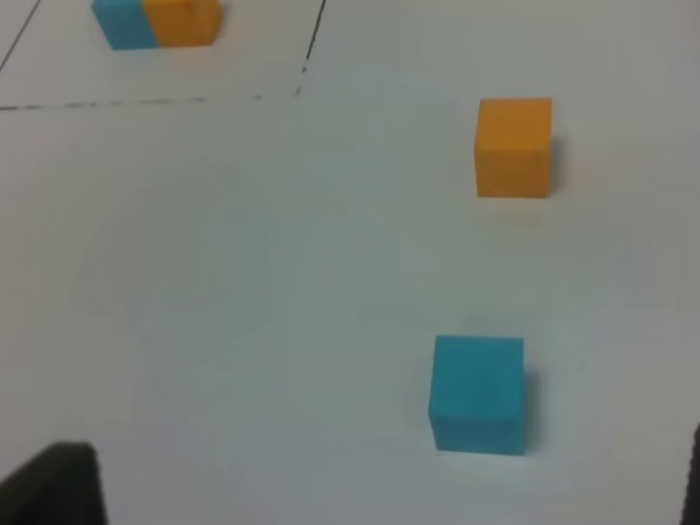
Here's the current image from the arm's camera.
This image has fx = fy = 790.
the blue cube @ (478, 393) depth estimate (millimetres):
352
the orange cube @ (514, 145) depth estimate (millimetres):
434
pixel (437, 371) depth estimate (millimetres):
363
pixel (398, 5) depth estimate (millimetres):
604
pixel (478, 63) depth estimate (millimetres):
547
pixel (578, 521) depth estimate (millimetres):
346
